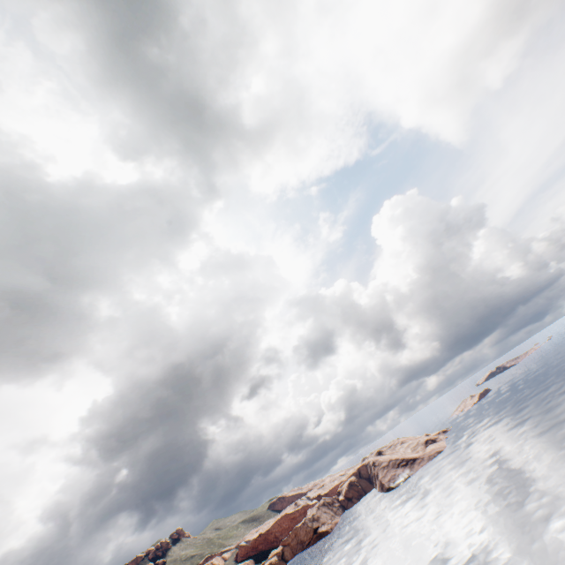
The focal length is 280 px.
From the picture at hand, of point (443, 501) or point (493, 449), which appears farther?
point (493, 449)

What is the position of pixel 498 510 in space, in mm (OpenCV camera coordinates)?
(36508, 38598, 47781)

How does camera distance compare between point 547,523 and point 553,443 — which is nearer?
point 547,523

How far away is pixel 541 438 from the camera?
208 feet

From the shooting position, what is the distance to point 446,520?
56344 millimetres

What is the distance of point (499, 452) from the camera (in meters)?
71.7

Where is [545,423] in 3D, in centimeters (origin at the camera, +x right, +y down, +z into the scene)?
(6519, 3495, 7012)

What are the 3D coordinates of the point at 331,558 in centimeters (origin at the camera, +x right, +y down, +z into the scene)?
(1360, 7660, 7844)

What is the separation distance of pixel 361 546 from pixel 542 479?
4811cm

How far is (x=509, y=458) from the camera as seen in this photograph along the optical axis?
64188 mm

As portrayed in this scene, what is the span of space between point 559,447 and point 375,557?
43876 mm

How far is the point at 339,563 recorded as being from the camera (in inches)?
2803

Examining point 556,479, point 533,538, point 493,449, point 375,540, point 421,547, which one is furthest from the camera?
point 493,449

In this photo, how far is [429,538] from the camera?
54188 mm

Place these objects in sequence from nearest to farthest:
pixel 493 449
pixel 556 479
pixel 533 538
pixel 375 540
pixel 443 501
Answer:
1. pixel 533 538
2. pixel 556 479
3. pixel 443 501
4. pixel 375 540
5. pixel 493 449

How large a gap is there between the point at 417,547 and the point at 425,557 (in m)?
5.95

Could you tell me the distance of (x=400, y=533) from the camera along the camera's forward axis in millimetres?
64375

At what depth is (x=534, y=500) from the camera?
145 ft

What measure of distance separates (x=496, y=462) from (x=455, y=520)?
22.3 m

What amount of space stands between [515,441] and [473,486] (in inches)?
760

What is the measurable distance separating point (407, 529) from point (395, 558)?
11.2 m

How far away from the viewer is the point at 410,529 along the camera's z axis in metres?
63.3

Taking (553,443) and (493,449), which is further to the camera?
(493,449)
